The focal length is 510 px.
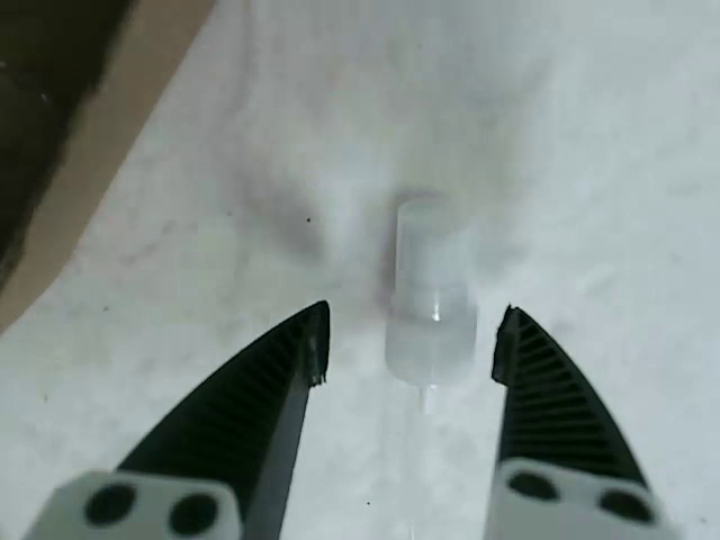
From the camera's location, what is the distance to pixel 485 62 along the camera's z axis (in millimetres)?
117

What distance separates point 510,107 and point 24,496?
211 mm

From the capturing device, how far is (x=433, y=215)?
0.13m

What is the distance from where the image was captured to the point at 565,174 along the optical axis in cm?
12.7

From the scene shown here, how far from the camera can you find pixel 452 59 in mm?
117

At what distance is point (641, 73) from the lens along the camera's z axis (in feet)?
0.38

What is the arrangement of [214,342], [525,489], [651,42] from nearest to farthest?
[525,489], [651,42], [214,342]

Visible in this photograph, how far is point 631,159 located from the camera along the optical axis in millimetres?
124

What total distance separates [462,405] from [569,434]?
7.4cm

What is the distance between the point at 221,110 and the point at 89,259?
0.194ft

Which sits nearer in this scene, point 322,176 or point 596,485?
point 596,485

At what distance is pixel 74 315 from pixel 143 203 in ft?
0.15

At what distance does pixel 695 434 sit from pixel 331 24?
0.16 m

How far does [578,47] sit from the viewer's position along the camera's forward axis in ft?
0.38

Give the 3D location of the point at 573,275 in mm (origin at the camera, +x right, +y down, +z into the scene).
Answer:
(56, 1, 139)

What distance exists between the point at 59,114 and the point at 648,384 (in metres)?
0.18

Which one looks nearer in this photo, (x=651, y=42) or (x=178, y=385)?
(x=651, y=42)

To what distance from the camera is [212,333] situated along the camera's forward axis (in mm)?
154

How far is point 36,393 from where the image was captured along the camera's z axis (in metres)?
0.16

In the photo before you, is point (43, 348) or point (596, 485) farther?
point (43, 348)

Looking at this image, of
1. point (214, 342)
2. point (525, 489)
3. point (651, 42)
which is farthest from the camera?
point (214, 342)

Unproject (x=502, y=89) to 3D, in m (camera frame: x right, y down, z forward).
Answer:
(0.031, -0.042, 0.119)

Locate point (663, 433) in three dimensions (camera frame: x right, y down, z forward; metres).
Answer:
(0.094, 0.052, 0.162)
